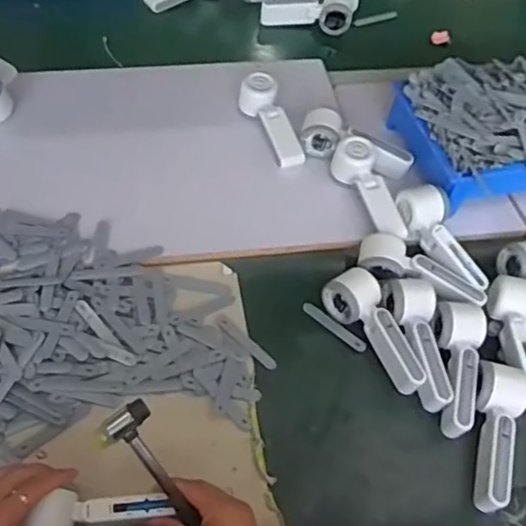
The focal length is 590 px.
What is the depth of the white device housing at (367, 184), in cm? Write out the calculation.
Edges: (347, 136), (383, 233)
Physical size ≈ 14.6 cm
Apparent size = √((383 - 347)² + (233 - 136)²) = 103 px
Depth = focal length × physical size / apparent size = 590 × 14.6 / 103 = 83.6 cm
